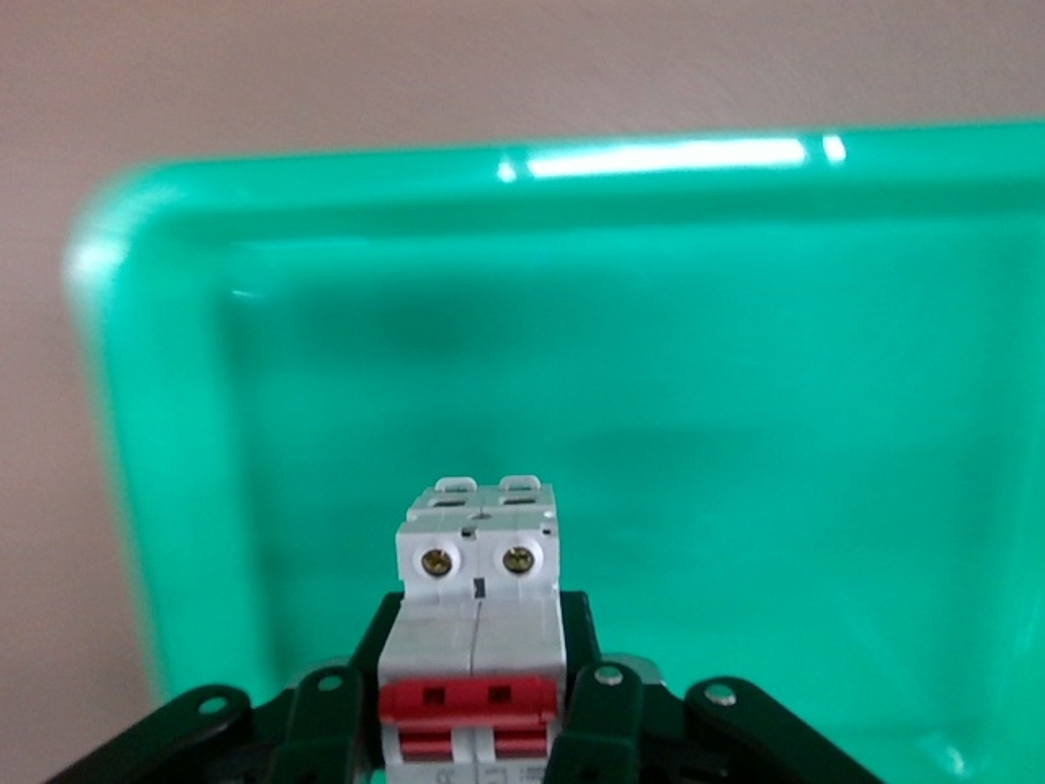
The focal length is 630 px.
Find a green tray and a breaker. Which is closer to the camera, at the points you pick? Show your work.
Green tray: pixel (760, 347), depth ≈ 21.2 cm
Breaker: pixel (474, 657), depth ≈ 12.0 cm
Comparison: 12.0 < 21.2
Answer: breaker
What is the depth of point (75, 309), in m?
0.220
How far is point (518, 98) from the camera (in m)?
0.197
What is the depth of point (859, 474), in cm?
22.1
